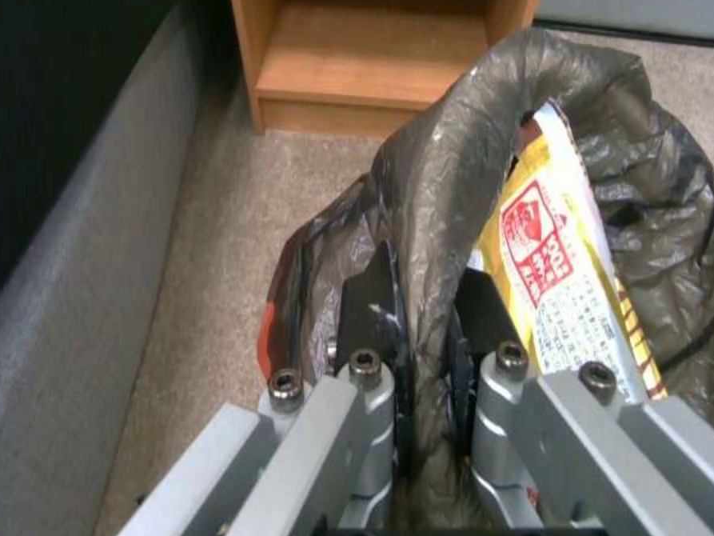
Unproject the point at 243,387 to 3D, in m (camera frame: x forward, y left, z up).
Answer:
(0.444, 0.131, -0.103)

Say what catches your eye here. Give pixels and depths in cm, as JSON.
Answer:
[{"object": "dark bag liner", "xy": [449, 165], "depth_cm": 12.9}, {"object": "yellow snack wrapper", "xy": [569, 285], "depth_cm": 15.4}]

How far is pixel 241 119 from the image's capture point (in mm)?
648

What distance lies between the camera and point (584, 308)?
0.501 ft

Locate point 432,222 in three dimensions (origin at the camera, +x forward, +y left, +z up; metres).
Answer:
(0.121, -0.023, 0.011)

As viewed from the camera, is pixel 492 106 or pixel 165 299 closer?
pixel 492 106

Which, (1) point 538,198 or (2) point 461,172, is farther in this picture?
(1) point 538,198

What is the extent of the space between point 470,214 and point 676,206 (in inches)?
4.93

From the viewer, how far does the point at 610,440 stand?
7.2 cm

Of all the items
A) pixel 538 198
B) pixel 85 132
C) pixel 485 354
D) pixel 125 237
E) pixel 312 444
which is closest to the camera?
pixel 312 444

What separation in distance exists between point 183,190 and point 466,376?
567 mm

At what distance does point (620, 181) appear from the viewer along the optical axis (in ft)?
0.604

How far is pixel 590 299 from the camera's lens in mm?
152

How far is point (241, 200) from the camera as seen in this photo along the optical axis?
57.4cm

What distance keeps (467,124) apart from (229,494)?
4.46 inches

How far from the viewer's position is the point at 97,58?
1.147 ft

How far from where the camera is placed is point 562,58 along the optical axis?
160mm

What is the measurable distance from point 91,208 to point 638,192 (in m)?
0.416
